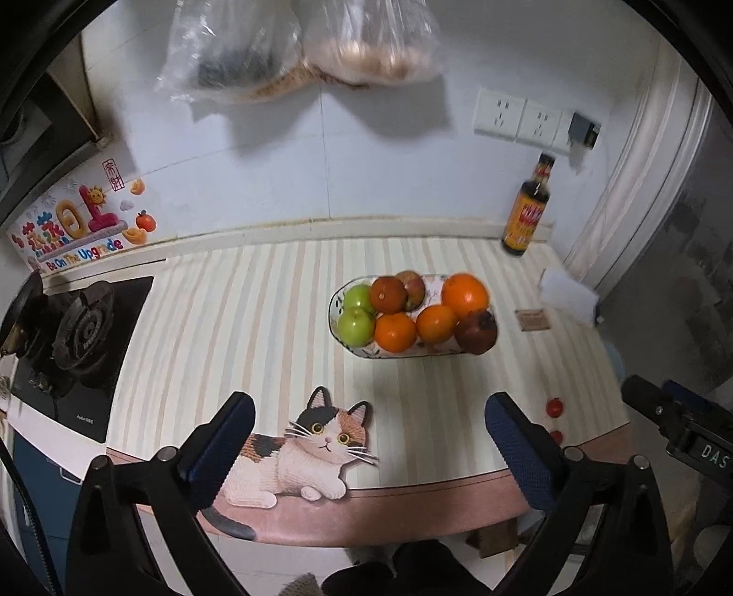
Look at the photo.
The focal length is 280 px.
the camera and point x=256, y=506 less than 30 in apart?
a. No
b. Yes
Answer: b
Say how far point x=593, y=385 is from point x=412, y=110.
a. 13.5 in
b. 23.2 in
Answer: b
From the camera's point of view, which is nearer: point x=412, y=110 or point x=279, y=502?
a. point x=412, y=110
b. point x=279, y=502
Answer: b
